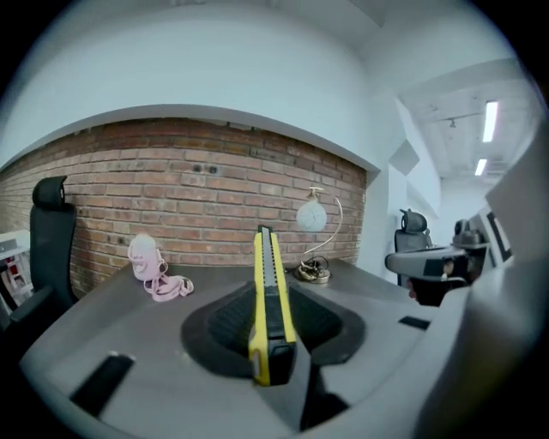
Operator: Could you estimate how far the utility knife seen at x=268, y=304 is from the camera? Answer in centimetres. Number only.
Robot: 9.5
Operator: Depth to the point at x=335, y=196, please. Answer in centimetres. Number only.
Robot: 77.0
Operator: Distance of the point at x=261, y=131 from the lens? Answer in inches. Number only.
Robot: 22.7
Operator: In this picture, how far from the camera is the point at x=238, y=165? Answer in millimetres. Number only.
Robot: 561
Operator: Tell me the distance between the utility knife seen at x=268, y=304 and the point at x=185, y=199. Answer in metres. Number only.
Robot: 0.570
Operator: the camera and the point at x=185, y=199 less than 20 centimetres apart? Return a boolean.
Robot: False
